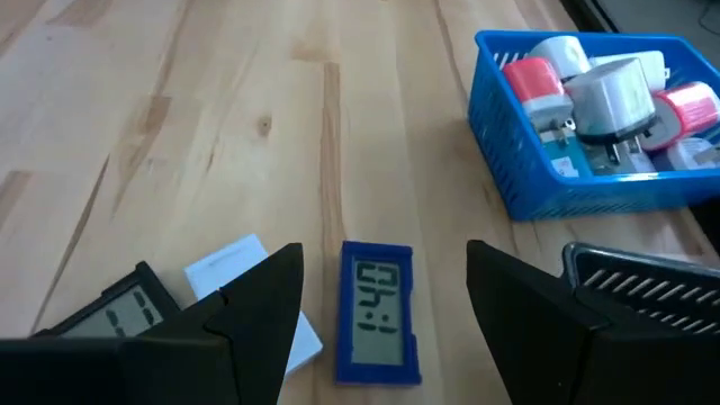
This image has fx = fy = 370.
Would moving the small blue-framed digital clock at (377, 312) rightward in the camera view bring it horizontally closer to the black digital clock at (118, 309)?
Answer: no
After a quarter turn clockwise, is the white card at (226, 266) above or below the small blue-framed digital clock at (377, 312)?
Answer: above
